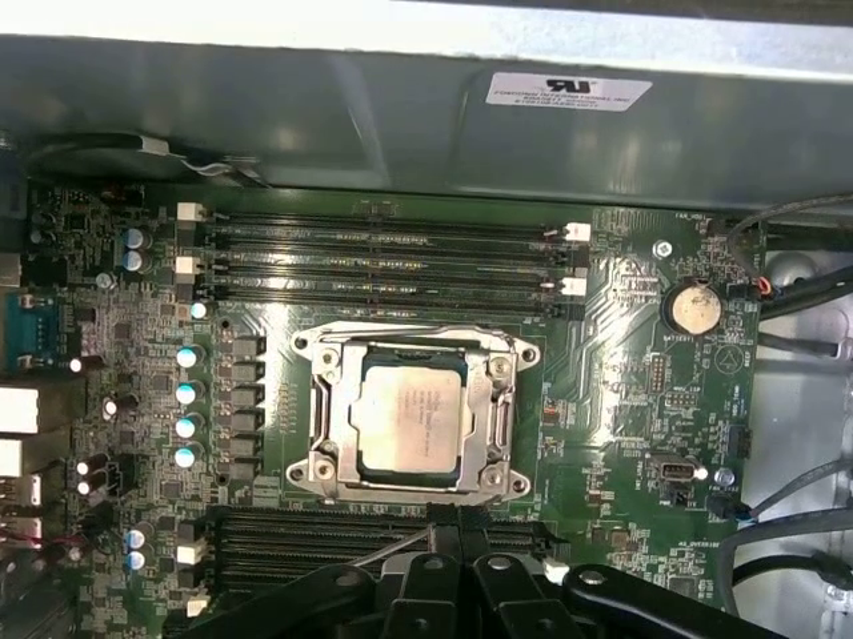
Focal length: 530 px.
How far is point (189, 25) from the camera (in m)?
0.067
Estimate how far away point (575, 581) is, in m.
0.109
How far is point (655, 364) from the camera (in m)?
0.223
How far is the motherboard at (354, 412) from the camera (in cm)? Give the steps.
Actual size ≈ 28.6 cm
Edge pixels: (39, 412), (747, 412)
Size in pixels = 747 - 39 = 708 px
Distance from the camera = focal length × actual size / size in pixels = 530 × 28.6 / 708 = 21.4 cm
